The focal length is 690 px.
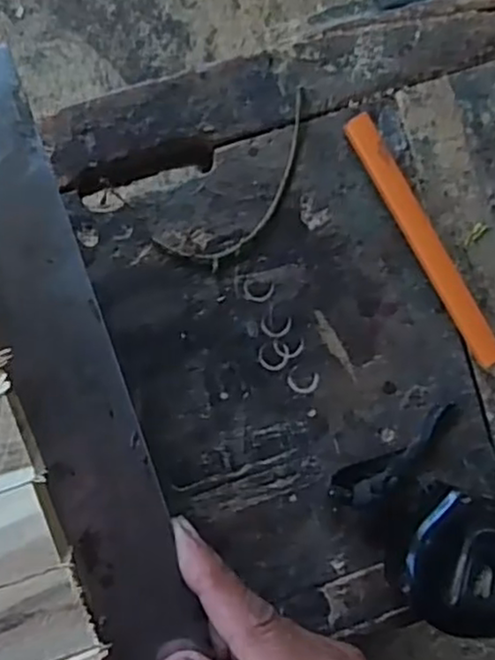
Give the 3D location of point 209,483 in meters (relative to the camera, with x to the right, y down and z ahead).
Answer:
(-0.016, 0.066, 0.286)

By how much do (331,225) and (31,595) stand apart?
0.615 feet

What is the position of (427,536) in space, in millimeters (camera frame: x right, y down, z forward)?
(70, 82, 269)

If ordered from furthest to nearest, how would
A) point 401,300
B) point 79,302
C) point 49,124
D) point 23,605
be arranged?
point 401,300 → point 49,124 → point 79,302 → point 23,605

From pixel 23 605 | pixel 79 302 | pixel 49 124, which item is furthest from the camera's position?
pixel 49 124

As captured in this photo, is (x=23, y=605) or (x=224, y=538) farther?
(x=224, y=538)

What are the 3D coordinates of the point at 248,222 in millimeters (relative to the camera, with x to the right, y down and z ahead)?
(0, -44, 290)

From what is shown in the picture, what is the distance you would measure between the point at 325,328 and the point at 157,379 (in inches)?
2.94

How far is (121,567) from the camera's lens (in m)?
0.246

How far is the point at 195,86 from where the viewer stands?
28.6cm

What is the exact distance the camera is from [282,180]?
0.960 ft

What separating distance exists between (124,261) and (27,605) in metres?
0.137

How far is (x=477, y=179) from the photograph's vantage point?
0.309 m

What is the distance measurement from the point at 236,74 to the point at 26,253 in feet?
0.388

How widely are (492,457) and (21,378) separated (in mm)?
206

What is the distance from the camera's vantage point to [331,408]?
29.6 centimetres

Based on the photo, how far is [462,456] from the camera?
0.306 meters

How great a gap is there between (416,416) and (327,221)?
0.093 m

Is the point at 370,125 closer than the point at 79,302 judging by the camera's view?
No

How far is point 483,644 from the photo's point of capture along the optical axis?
2.621ft

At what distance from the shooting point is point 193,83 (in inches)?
11.24

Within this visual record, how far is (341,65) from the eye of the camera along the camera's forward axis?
29.6cm

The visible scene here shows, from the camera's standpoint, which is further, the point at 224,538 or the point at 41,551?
the point at 224,538
